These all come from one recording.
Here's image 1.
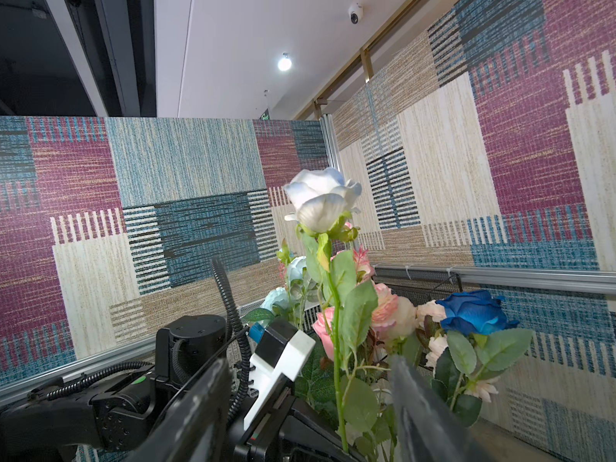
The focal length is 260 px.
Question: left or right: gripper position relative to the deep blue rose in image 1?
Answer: left

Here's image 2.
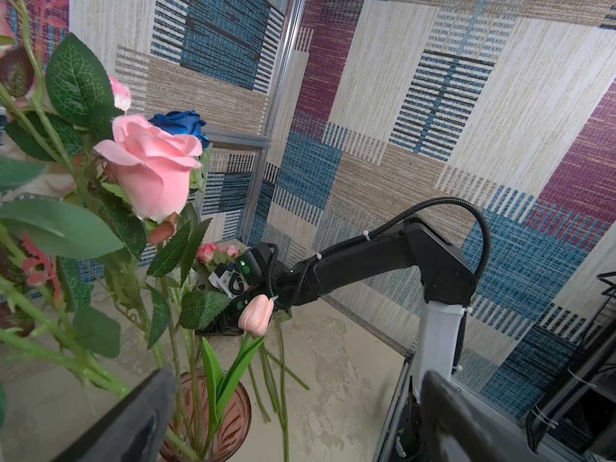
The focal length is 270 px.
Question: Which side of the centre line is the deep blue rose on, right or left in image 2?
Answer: left

